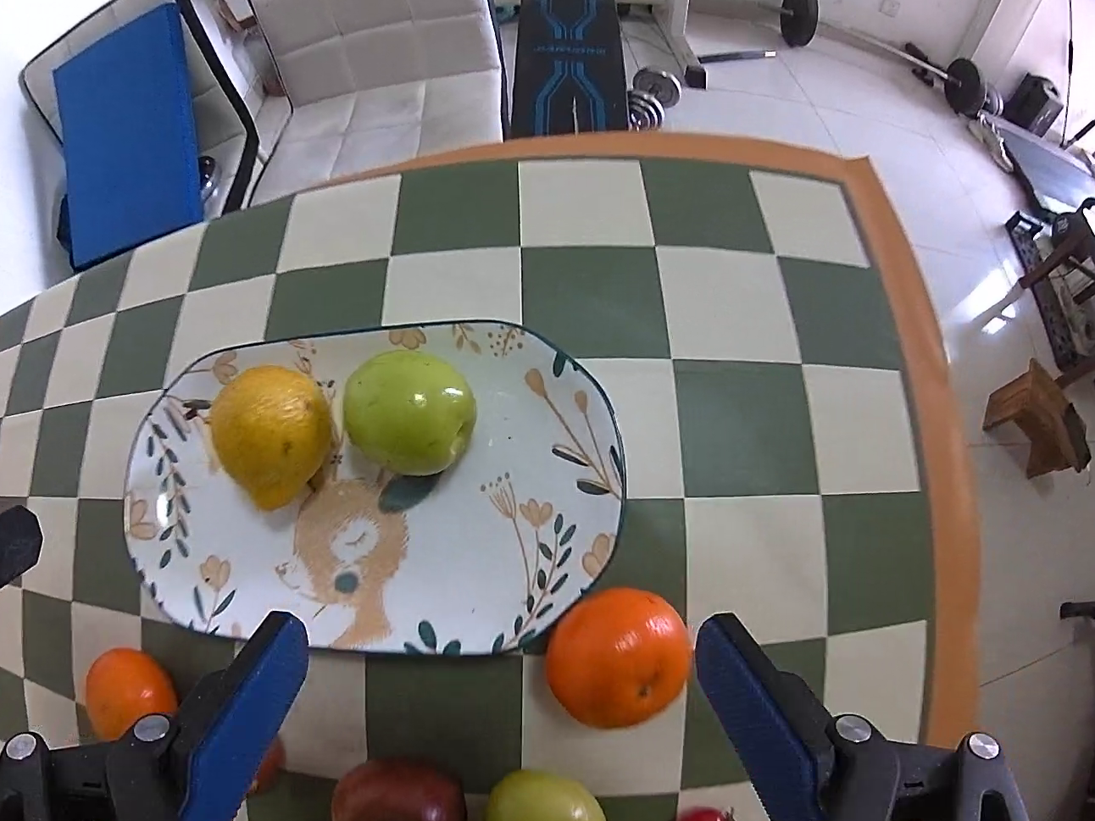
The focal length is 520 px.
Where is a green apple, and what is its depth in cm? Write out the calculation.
Pixel: (411, 412)
Endpoints: (342, 403), (475, 422)
Size in the image = sqrt((475 - 342)**2 + (422 - 403)**2) = 134 px
Actual size ~ 5.9 cm
Distance from the camera = focal length * actual size / size in the image = 520 * 5.9 / 134 = 22.9 cm
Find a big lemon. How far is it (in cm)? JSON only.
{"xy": [271, 433], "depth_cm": 21.3}
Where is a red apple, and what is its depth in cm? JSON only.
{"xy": [400, 820], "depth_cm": 17.9}
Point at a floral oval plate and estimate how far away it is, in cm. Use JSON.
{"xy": [470, 560], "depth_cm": 24.3}
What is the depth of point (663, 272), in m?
0.274
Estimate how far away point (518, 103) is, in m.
1.053
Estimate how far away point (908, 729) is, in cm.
20.3
